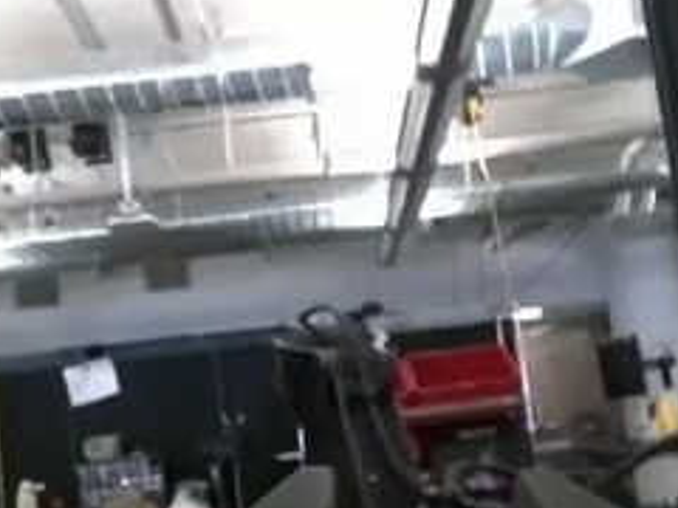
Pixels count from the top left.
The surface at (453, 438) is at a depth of four hundred fifty-six centimetres.
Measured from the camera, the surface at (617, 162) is five hundred two centimetres away.
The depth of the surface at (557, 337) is four hundred seventy-eight centimetres.
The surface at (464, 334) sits four hundred ninety-six centimetres from the camera.
